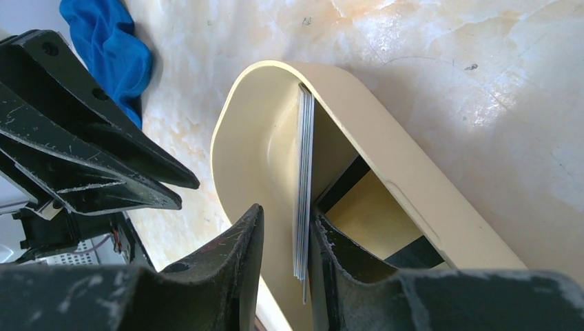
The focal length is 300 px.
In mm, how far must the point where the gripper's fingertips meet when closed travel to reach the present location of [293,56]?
86

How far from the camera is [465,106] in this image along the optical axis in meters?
0.11

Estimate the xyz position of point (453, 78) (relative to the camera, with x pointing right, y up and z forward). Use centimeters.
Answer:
(6.2, 3.4, 11.3)

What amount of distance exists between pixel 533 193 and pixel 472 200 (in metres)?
0.02

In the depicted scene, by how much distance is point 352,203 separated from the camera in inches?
5.82

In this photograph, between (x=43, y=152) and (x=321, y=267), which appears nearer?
(x=321, y=267)

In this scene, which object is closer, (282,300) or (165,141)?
(282,300)

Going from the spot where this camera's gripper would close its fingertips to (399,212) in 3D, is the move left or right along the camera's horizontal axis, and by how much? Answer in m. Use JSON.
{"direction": "right", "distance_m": 0.052}

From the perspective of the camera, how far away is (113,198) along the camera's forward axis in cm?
19.7

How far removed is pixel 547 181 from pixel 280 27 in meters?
0.14

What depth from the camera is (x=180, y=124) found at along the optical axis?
0.29 metres

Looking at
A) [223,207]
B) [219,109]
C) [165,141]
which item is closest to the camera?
[223,207]

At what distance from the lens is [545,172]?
0.325 ft

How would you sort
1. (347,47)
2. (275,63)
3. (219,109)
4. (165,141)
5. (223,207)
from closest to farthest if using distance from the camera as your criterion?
(275,63)
(347,47)
(223,207)
(219,109)
(165,141)

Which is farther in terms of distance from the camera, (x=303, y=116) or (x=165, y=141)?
(x=165, y=141)

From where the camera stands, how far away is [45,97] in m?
0.17

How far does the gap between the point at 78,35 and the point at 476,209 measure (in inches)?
20.28

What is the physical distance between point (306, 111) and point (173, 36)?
0.21 metres

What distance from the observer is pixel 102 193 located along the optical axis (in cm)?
19.8

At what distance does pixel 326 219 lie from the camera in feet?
0.38

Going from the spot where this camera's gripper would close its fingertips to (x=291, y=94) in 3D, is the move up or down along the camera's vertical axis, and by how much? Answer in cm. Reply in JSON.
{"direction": "up", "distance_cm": 6.0}

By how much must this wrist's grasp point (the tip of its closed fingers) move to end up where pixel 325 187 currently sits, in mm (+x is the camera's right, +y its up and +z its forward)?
(21, 10, 7)

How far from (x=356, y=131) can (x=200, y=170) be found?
0.700ft

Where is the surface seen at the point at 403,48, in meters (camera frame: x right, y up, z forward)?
(0.047, 0.050, 0.124)

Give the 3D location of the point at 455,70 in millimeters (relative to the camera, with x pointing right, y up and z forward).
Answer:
(62, 37, 112)

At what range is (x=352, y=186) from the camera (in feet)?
0.48

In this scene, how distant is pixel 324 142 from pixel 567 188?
0.09 meters
